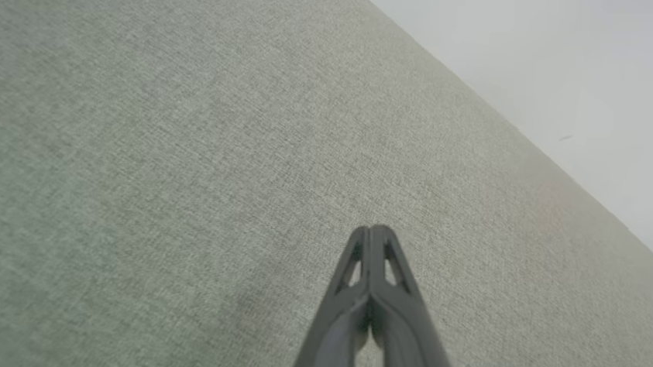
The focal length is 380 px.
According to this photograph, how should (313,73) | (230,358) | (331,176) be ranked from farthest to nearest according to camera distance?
(313,73) > (331,176) > (230,358)

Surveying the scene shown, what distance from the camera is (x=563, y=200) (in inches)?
12.45

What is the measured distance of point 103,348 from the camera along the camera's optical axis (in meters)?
0.109

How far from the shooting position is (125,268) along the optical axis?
12.2 cm

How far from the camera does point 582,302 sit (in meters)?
0.231

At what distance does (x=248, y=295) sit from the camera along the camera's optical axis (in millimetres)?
134

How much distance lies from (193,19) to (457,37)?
0.425 m

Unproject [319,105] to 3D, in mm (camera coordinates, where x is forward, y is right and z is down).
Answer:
(208, -4, -40)

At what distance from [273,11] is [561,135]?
1.622 feet

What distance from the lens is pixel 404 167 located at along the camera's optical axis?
213mm

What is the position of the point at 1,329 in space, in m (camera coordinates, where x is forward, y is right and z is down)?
(0.101, -0.087, 0.039)

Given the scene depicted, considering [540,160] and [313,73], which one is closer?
[313,73]

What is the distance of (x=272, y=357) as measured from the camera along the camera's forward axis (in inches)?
5.00

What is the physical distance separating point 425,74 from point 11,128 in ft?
0.868

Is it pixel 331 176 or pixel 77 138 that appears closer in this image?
pixel 77 138

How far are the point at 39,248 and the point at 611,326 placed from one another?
0.316m

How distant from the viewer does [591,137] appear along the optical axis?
1.781 feet

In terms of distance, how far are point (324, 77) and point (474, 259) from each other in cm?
13.3

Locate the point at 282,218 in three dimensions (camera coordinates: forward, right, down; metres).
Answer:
(0.157, -0.018, 0.015)

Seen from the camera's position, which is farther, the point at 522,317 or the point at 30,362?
the point at 522,317

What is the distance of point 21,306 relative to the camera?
0.106m

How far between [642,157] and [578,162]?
0.092m

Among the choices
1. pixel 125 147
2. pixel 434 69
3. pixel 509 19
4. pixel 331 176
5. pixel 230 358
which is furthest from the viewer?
pixel 509 19
